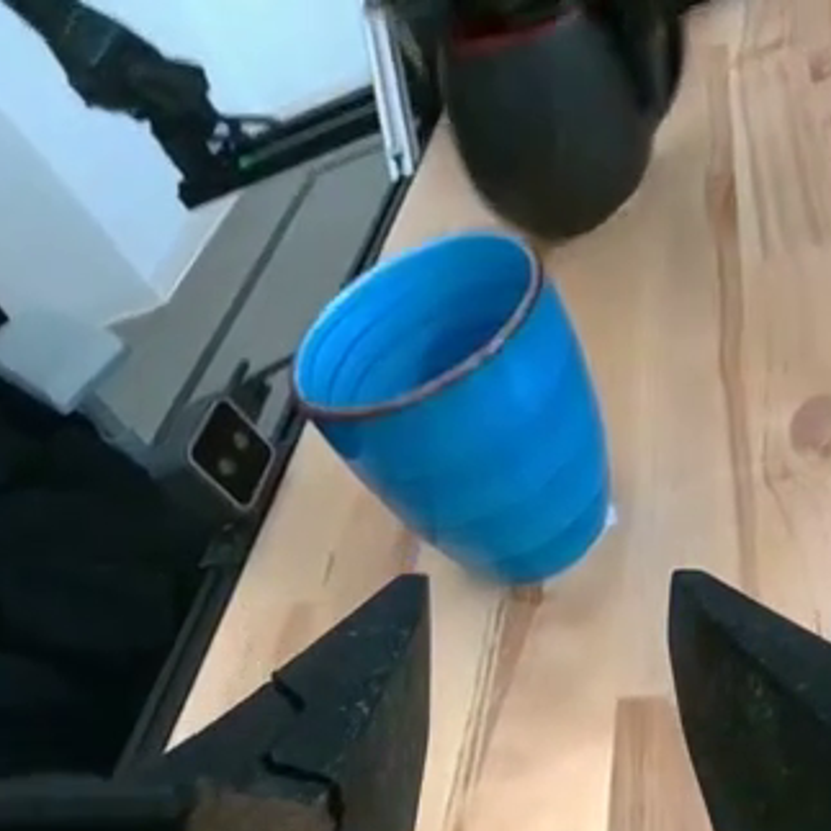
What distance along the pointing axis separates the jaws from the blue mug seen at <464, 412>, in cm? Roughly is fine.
13 centimetres.
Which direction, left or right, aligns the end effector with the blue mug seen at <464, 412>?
Left.
